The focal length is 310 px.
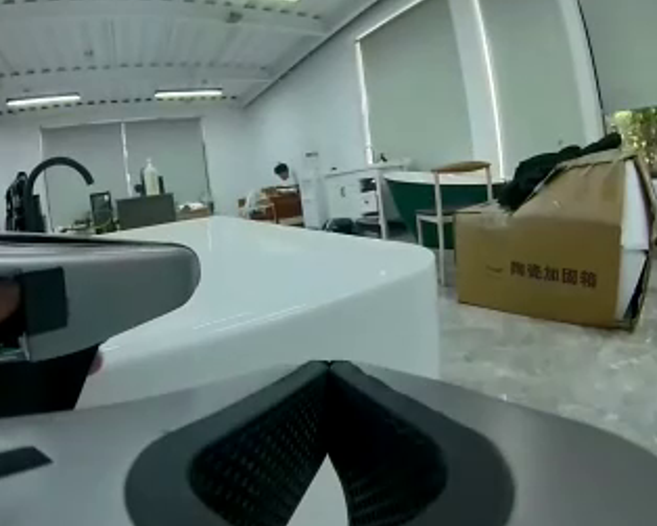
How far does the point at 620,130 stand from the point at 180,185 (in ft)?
19.399

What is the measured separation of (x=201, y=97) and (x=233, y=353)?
577.6cm

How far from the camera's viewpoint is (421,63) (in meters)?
2.816

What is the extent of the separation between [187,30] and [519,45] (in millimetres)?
3846

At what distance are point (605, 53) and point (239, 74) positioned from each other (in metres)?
5.052

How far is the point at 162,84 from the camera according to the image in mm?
4259

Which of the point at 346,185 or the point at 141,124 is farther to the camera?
the point at 141,124

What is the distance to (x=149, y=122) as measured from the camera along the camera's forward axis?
15.197 ft

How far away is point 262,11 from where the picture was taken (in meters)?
3.001

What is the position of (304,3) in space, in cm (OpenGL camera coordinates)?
(-30.0, 307.5, -298.8)

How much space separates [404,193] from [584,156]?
5.318 feet

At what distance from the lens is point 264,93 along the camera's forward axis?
5316 millimetres

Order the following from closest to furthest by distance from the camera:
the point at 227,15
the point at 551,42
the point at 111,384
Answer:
the point at 111,384
the point at 551,42
the point at 227,15

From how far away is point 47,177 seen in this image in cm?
436.4

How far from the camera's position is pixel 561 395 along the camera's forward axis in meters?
0.775

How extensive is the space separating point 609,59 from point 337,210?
3.076 metres

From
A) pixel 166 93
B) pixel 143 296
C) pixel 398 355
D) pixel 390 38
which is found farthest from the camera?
pixel 166 93

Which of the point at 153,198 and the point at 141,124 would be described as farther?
the point at 141,124

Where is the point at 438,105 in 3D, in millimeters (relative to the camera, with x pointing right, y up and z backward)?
(1122, 1556, -2821)

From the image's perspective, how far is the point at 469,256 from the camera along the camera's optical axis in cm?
140.0

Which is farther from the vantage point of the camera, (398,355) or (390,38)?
(390,38)

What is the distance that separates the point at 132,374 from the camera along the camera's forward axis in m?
0.211

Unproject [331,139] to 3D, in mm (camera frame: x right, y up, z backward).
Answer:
(45, 1786, -4333)
